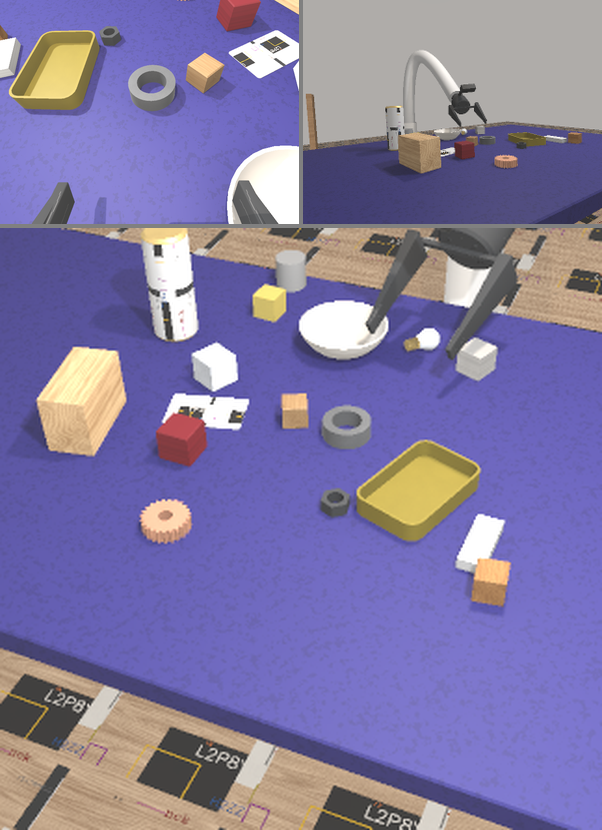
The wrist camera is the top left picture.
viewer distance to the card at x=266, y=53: 245 millimetres
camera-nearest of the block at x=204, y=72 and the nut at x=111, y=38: the block
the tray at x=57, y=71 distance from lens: 250 millimetres
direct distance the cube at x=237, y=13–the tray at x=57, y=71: 247 millimetres
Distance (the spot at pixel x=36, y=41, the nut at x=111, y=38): 124 millimetres
